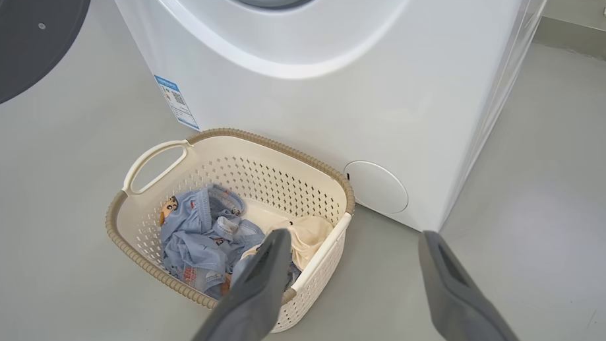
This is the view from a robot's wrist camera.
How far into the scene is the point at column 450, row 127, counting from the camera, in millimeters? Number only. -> 308
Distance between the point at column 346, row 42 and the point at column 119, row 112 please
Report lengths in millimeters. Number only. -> 651
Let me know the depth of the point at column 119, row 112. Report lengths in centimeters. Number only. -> 79.8
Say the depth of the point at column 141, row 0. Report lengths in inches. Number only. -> 19.1
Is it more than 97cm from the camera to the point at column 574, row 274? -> No.
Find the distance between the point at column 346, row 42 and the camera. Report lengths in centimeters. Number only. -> 33.7
